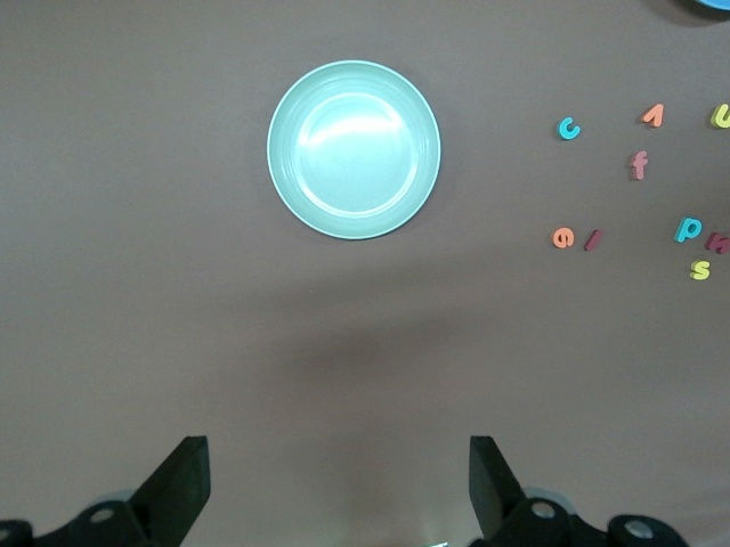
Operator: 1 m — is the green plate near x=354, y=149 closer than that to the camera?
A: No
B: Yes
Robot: B
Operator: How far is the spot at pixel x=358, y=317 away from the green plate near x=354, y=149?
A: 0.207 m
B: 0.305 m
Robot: A
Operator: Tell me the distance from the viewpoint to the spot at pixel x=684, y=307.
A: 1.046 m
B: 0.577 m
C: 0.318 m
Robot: B
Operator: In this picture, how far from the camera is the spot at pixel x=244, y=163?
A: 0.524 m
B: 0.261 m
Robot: A
